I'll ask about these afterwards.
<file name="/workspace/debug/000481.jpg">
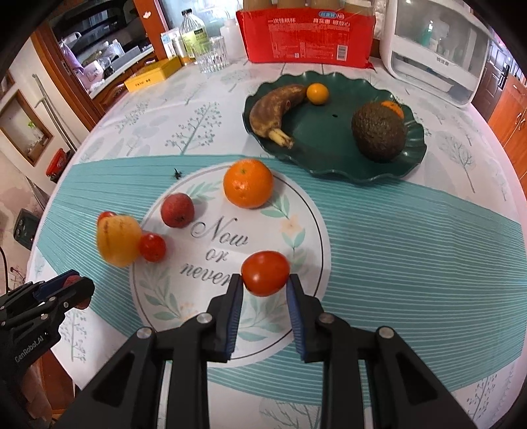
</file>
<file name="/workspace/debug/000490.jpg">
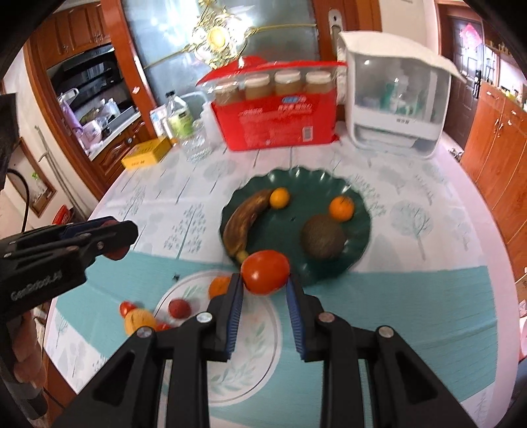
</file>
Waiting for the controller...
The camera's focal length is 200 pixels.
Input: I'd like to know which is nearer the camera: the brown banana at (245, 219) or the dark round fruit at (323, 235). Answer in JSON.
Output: {"result": "dark round fruit"}
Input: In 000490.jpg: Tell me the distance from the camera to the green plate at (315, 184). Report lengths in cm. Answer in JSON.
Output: {"result_cm": 35.7}
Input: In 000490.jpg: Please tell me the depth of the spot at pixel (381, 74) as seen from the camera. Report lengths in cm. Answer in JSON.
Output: {"result_cm": 27.9}
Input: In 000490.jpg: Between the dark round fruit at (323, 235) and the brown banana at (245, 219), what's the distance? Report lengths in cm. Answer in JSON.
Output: {"result_cm": 12.2}
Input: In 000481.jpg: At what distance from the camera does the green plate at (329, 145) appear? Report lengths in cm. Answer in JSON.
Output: {"result_cm": 20.5}
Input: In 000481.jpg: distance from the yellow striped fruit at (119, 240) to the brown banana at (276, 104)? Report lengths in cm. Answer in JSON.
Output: {"result_cm": 21.4}
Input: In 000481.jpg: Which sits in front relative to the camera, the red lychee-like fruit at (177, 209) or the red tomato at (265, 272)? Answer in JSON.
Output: {"result": "red tomato"}
